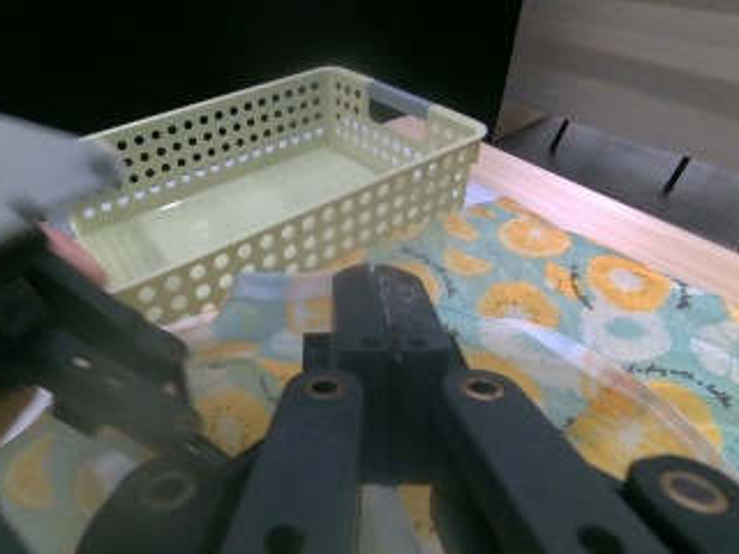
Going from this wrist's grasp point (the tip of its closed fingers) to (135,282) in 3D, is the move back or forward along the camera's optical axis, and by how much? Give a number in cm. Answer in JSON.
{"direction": "forward", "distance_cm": 13.9}

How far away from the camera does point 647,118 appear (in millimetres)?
1431

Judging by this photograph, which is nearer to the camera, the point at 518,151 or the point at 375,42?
the point at 375,42

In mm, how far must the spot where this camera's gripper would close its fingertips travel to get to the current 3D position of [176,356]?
77

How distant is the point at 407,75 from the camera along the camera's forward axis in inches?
53.28

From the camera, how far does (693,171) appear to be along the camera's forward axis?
179.7 cm

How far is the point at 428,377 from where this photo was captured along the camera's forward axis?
8.1cm

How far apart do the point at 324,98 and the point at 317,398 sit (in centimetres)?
48.5

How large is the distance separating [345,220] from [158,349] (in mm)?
197

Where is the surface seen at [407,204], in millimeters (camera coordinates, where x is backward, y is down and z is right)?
(-364, -52, 27)

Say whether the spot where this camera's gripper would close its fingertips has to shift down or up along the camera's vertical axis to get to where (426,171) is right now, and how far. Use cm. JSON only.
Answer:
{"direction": "up", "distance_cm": 8.0}

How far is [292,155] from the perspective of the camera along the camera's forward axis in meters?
0.519

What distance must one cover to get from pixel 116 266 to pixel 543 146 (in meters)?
1.924

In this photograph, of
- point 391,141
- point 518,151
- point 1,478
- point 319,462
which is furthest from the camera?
point 518,151

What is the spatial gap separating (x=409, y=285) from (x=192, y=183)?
39.8 centimetres

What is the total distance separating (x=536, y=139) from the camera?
6.783ft

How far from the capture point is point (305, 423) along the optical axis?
0.206 feet

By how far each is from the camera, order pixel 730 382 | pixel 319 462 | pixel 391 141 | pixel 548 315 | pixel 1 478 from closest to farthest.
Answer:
pixel 319 462, pixel 1 478, pixel 730 382, pixel 548 315, pixel 391 141

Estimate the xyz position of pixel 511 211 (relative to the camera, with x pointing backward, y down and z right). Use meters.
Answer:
(-0.392, -0.050, 0.107)

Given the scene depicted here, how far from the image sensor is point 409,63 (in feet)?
4.348

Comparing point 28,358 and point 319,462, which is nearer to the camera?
point 319,462

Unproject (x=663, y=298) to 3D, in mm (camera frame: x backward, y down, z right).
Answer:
(-315, 13, 176)

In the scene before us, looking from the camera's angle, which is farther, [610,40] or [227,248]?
[610,40]

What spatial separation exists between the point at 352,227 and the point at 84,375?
0.738 ft

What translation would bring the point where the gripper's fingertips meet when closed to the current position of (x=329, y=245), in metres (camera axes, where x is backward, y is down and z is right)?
(-0.221, -0.027, -0.027)

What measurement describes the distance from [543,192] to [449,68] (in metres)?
0.959

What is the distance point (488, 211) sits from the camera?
39.5cm
